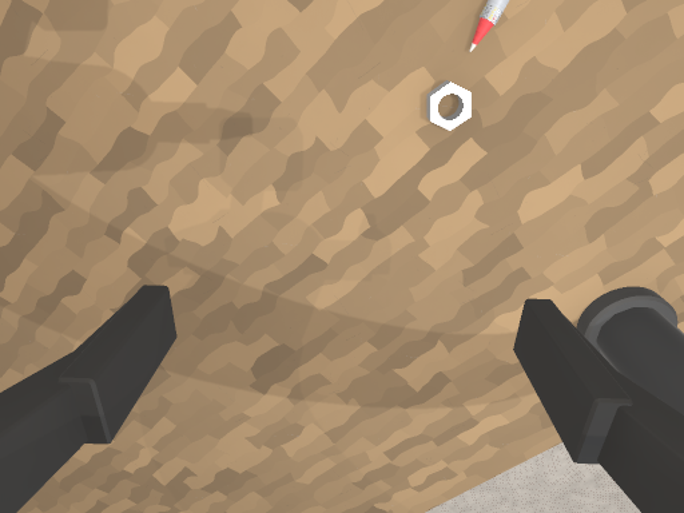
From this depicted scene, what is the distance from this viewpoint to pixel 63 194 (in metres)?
0.40

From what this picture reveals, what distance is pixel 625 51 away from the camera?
335mm

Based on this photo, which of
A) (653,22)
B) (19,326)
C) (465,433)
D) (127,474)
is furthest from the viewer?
(127,474)

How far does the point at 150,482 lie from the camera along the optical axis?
58.9cm

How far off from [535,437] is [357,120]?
1.447 ft

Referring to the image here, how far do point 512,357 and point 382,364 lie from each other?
14.3cm

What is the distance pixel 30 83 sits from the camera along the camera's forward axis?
0.35 m

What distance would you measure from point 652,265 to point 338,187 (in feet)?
1.04

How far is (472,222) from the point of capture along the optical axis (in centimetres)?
40.3

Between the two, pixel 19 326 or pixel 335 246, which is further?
pixel 19 326

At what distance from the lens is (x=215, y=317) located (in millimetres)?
459

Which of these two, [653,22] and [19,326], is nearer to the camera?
[653,22]

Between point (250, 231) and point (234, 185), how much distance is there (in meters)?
0.05

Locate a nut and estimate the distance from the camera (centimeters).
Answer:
[460, 111], 34.7 centimeters

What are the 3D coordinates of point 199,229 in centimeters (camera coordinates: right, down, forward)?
(-13.7, -2.6, 41.2)

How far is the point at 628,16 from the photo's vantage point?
1.062 ft

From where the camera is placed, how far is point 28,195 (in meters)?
0.40

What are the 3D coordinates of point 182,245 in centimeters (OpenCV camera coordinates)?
(-15.6, -1.1, 42.0)
